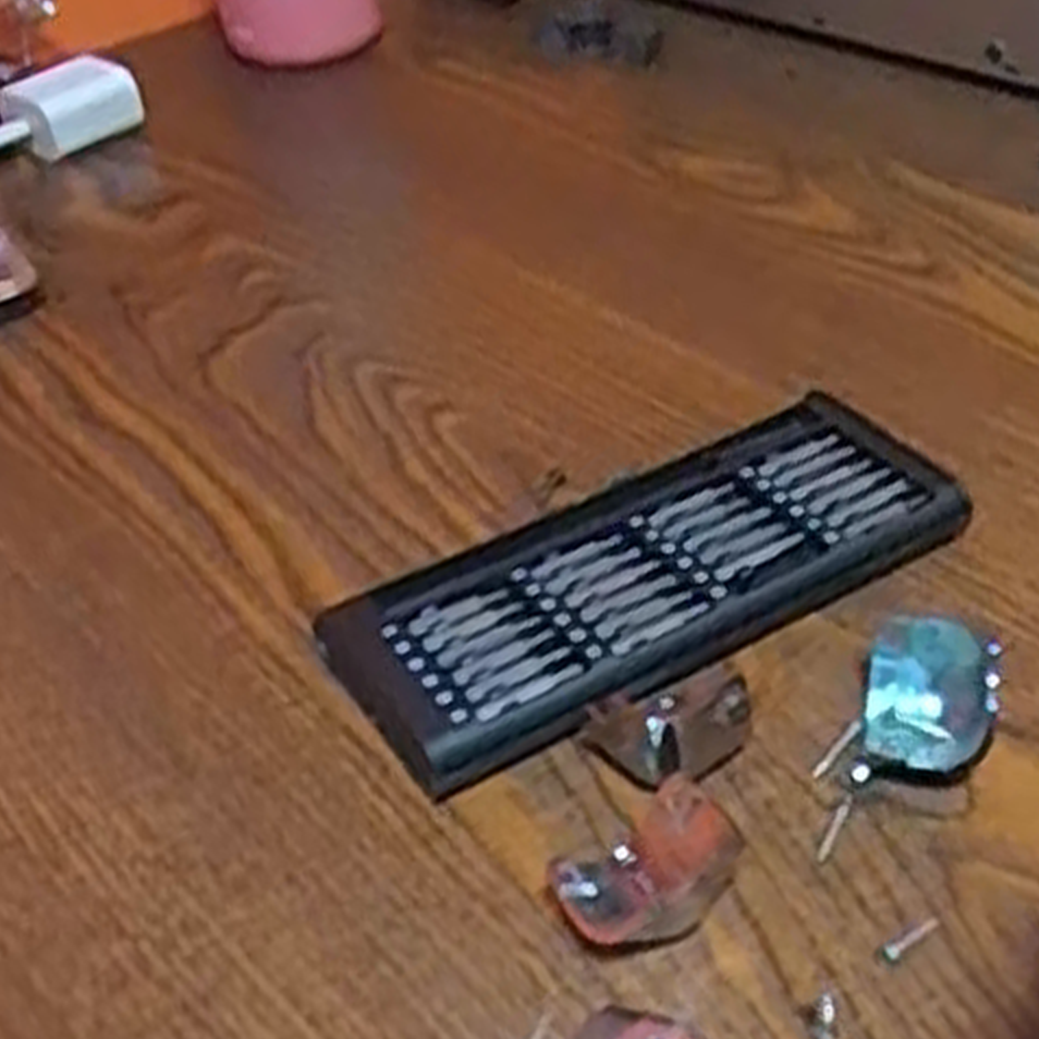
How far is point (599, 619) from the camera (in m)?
0.372
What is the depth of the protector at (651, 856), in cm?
30.9
